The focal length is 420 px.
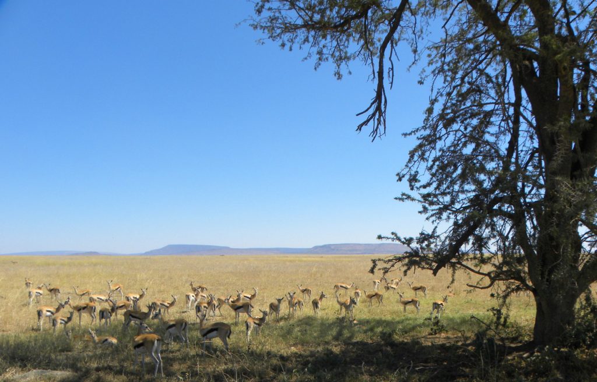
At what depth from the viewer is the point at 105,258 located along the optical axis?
258 feet

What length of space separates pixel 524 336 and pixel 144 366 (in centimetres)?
825

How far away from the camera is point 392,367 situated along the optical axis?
26.9 ft

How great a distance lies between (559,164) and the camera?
25.3ft

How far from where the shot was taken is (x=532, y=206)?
24.1 feet

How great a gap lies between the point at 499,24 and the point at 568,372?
22.4ft

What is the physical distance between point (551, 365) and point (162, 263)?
50459mm

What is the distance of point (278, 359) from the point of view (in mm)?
8906

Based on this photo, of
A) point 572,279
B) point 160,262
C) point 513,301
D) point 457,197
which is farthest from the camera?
point 160,262

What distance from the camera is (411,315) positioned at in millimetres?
14531

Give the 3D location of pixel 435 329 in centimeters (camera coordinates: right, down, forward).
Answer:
(347, 351, 1071)

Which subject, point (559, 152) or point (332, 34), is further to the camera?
point (332, 34)

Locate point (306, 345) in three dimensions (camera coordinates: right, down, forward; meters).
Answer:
(0.21, 3.75, 10.31)

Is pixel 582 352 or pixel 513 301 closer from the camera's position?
pixel 582 352

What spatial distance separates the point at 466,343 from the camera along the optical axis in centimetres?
918

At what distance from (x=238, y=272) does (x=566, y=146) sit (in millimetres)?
29931

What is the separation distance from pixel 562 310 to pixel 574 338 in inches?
20.9

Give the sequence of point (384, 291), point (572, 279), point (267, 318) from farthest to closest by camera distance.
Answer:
point (384, 291) > point (267, 318) > point (572, 279)

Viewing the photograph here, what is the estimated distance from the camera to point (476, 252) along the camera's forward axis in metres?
8.60

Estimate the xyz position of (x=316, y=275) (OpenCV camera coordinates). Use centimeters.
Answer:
(139, 658, 3316)

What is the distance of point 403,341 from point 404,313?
17.6ft

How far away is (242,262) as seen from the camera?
187 feet

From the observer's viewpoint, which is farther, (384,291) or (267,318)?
(384,291)
